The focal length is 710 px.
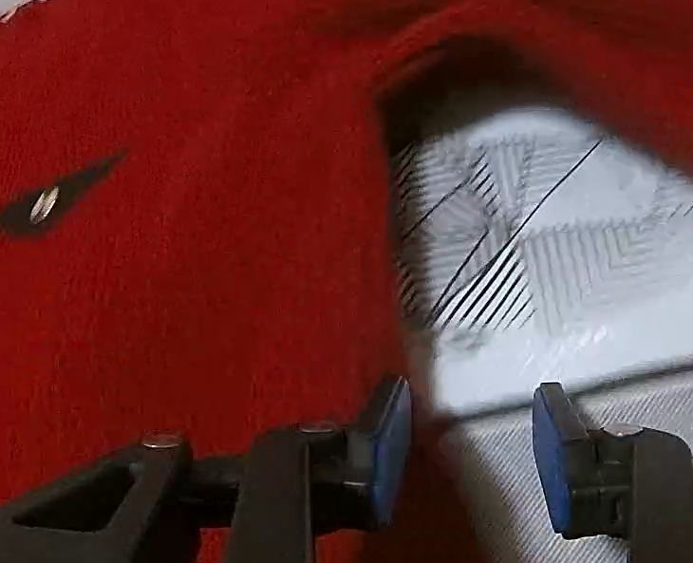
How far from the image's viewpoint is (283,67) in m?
0.25

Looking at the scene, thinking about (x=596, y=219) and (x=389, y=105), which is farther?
(x=389, y=105)

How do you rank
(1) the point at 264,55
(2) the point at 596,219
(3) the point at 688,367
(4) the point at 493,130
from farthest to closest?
(1) the point at 264,55 > (4) the point at 493,130 > (2) the point at 596,219 > (3) the point at 688,367

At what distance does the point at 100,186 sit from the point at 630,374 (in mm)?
207

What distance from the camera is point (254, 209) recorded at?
20.4 cm

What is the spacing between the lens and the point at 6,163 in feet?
1.02

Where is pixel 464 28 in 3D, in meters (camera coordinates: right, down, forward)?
(0.034, -0.077, 0.204)

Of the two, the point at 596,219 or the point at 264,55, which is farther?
the point at 264,55

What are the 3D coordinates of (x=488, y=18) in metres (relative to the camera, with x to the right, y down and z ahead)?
(0.041, -0.079, 0.201)

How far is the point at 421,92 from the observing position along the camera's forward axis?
0.795ft

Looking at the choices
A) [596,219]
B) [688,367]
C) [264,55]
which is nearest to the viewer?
[688,367]

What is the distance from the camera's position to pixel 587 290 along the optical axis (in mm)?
185

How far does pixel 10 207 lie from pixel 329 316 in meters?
0.19

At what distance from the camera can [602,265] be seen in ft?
0.61

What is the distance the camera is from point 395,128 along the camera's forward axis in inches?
9.41

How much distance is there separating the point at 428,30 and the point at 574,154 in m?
0.06

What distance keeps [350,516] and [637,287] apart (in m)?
0.12

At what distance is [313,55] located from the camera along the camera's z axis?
0.25 meters

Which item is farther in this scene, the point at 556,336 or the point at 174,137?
the point at 174,137

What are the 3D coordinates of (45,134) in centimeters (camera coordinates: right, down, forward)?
(-14.3, -6.5, 30.8)

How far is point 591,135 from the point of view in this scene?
0.21 meters

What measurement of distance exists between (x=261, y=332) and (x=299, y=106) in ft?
0.30

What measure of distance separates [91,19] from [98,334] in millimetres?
217
